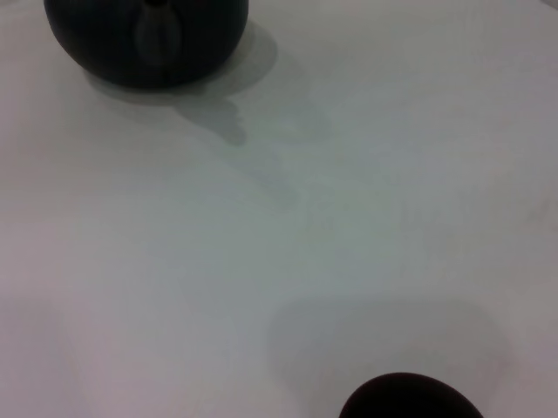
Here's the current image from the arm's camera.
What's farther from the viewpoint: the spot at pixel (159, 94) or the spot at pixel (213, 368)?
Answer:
I think the spot at pixel (159, 94).
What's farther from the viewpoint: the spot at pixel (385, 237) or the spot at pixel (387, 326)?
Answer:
I think the spot at pixel (385, 237).
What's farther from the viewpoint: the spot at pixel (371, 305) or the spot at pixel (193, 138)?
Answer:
I think the spot at pixel (193, 138).
